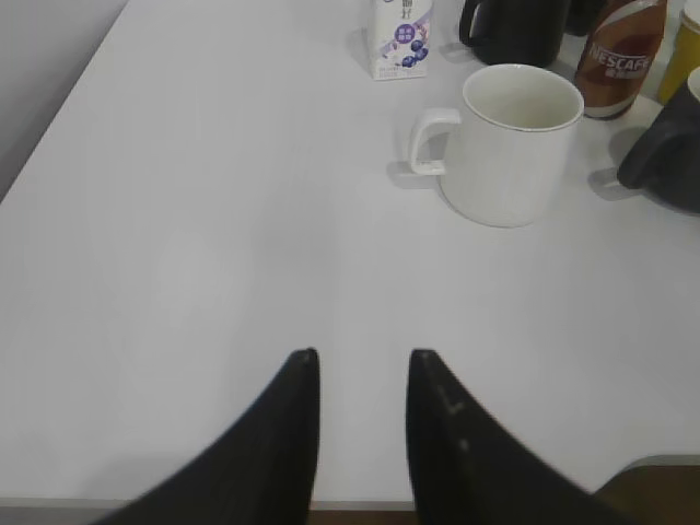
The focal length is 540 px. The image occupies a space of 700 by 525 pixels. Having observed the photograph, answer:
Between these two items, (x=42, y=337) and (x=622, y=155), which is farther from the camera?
(x=622, y=155)

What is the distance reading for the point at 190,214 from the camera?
40.3 centimetres

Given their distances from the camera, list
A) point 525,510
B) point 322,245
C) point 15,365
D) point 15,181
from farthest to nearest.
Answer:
point 15,181 → point 322,245 → point 15,365 → point 525,510

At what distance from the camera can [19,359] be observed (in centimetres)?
32.1

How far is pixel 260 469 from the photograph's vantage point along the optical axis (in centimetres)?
7.3

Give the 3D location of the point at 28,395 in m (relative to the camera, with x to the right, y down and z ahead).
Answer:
(-0.181, 0.086, 0.306)

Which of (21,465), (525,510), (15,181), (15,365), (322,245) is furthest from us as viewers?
(15,181)

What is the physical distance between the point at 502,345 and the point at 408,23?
312 mm

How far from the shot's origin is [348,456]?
28.5 centimetres

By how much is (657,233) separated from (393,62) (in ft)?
0.91

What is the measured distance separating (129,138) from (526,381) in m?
0.37

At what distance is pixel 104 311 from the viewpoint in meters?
0.34

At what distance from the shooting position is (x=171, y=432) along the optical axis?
293 millimetres

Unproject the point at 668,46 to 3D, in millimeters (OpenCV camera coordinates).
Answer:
(337, -208, 574)

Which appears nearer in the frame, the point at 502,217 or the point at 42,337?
the point at 42,337

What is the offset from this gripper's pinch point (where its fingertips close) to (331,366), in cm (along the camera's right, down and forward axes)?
(-1.3, 4.2, 19.9)

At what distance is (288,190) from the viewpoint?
42.3 centimetres

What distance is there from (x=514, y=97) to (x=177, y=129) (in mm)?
283

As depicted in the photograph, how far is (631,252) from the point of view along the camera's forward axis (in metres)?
0.39

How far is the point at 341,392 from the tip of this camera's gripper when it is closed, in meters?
0.20

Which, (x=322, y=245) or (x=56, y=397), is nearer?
(x=56, y=397)

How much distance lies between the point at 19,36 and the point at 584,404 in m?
0.57

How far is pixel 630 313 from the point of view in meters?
0.35

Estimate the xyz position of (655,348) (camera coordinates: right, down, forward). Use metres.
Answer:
(0.187, 0.064, 0.332)

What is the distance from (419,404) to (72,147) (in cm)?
44.5

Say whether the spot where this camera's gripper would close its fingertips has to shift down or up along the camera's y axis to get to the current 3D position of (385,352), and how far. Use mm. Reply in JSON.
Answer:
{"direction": "down", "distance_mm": 35}

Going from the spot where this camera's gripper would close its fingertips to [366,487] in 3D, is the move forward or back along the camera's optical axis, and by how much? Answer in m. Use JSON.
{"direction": "forward", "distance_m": 0.155}
